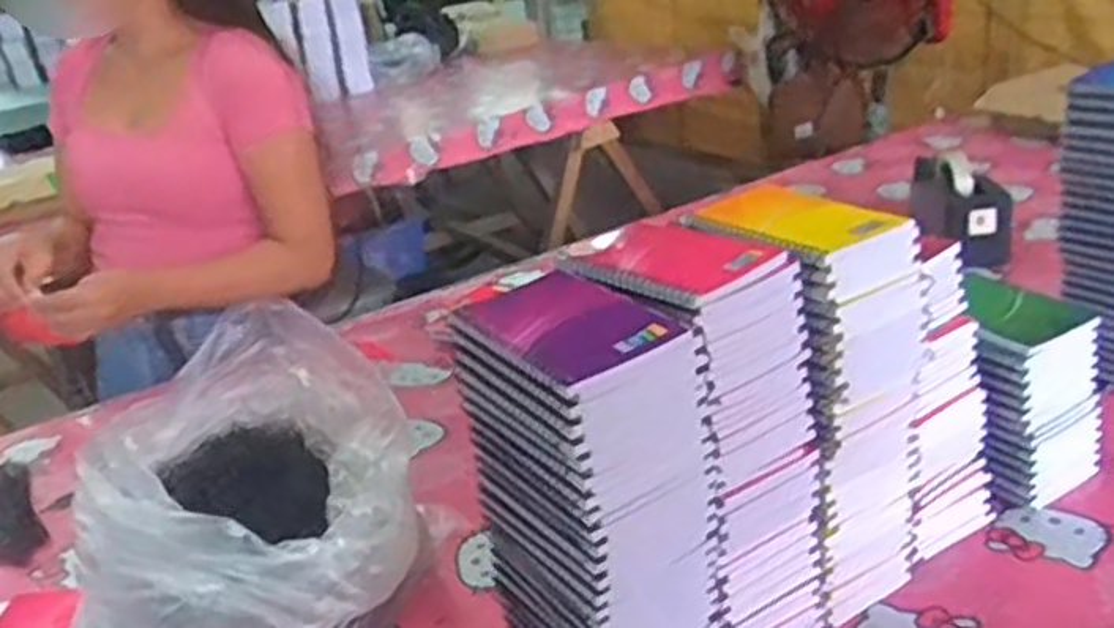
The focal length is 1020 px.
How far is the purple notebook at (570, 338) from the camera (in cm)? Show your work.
Endpoints: (452, 322), (689, 352)
True span ≈ 13.4 cm
Span in pixels = √((689 − 452)² + (352 − 322)²) = 239 px
Distance = focal length × true span ÷ span in pixels = 1020 × 13.4 ÷ 239 = 57.2 cm
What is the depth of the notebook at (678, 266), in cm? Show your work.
Endpoints: (567, 264), (789, 254)
True span ≈ 13.8 cm
Span in pixels = √((789 − 567)² + (264 − 254)²) = 222 px
Distance = focal length × true span ÷ span in pixels = 1020 × 13.8 ÷ 222 = 63.4 cm
